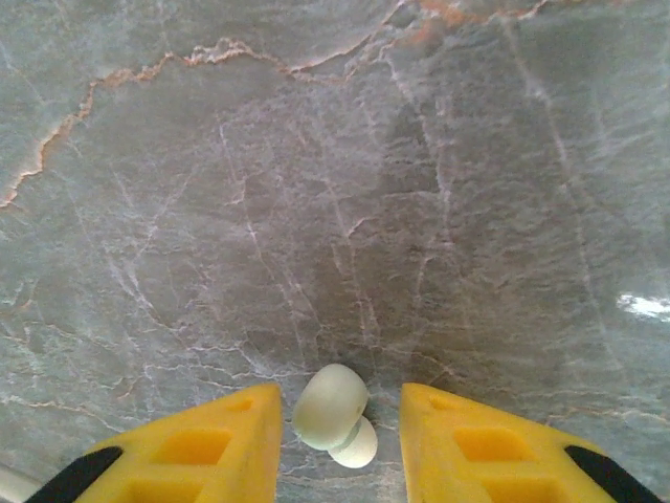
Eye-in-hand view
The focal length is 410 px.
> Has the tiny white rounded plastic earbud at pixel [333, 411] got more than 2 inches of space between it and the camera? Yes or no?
yes
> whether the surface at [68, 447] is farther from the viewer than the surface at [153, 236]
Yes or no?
yes
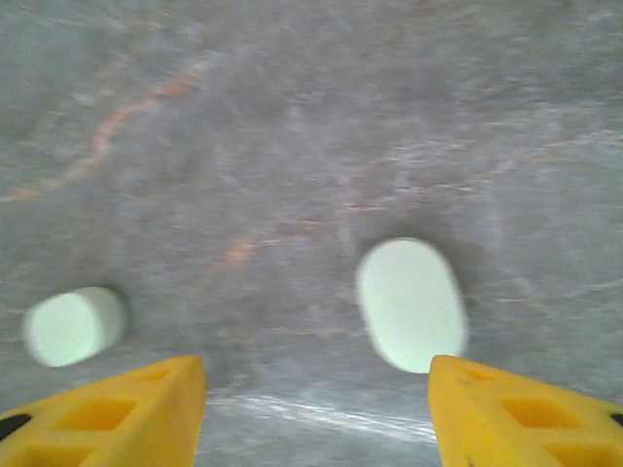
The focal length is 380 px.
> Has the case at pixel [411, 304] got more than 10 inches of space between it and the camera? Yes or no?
no
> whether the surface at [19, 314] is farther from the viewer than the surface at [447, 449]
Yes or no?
yes
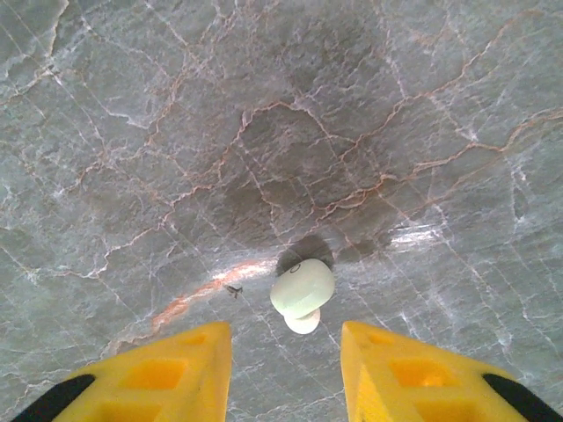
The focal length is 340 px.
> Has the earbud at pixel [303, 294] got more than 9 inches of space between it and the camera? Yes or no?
no
